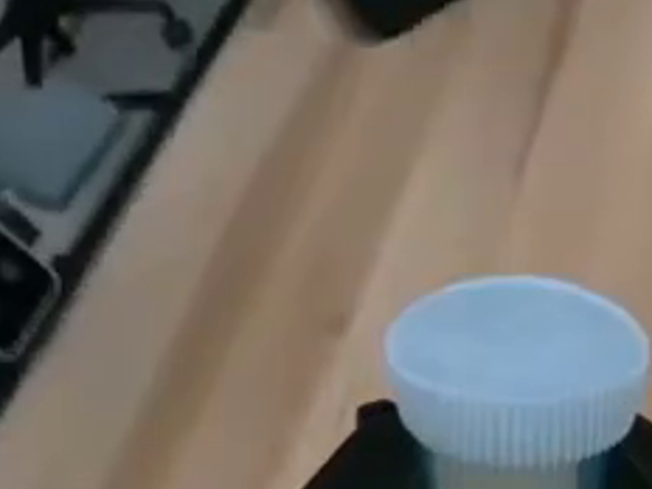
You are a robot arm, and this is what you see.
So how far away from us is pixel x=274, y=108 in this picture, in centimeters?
42.8 centimeters
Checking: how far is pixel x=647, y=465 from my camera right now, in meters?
0.084 meters
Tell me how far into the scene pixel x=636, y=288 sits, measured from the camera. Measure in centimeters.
27.8 centimeters
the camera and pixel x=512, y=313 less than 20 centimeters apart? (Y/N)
Y
